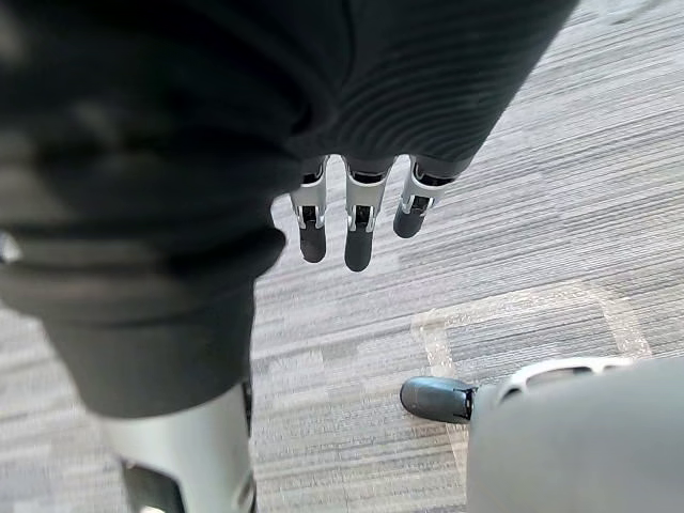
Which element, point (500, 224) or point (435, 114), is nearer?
point (435, 114)

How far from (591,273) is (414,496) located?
0.419 meters

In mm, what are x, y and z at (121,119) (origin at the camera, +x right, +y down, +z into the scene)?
(-26, -18, 40)

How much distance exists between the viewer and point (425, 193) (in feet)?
0.444

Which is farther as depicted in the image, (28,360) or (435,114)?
(28,360)

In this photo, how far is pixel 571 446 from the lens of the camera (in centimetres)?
19.5

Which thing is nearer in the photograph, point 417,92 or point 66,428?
point 417,92

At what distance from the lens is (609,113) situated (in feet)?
1.741

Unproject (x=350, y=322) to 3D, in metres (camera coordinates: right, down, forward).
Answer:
(0.031, 0.093, 0.558)

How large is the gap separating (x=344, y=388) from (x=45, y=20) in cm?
54.9

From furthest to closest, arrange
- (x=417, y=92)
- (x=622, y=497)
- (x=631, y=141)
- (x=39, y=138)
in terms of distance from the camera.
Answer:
(x=631, y=141)
(x=622, y=497)
(x=417, y=92)
(x=39, y=138)

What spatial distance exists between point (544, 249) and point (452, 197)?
6.61 inches

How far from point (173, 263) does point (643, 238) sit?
64.1 cm

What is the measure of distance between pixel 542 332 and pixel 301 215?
0.473 m

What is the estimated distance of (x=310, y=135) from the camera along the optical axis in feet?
0.209

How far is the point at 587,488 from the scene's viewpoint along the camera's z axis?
0.183 metres

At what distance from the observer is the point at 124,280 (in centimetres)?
4.5

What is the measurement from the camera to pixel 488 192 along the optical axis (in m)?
0.553

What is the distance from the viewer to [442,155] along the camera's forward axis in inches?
3.52

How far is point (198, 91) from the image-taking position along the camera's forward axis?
1.66 inches

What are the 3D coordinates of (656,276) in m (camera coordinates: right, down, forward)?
(0.462, 0.011, 0.448)

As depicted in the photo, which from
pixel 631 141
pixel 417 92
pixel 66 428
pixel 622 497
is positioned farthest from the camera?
pixel 66 428

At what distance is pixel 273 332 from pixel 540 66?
70.0 cm
